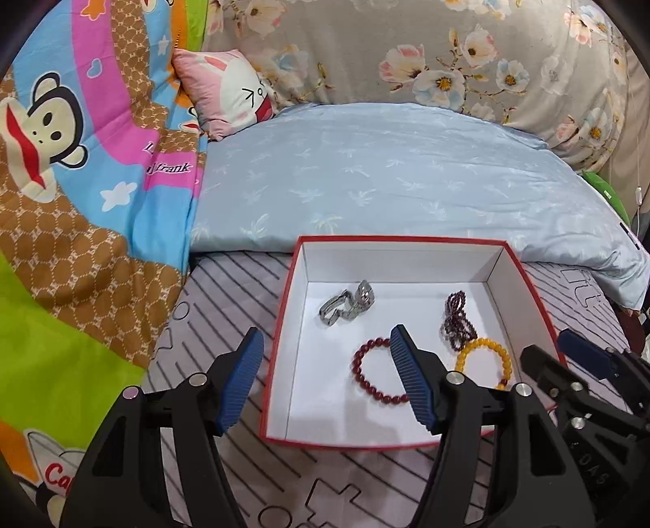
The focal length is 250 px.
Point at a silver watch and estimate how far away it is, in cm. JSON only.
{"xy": [345, 309], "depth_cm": 24.6}
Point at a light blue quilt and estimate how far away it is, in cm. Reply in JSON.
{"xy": [386, 171], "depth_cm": 40.8}
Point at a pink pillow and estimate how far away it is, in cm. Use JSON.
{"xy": [228, 89], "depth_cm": 57.6}
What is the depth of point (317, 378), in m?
0.20
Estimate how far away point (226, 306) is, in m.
0.26
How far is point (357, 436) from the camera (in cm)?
15.9
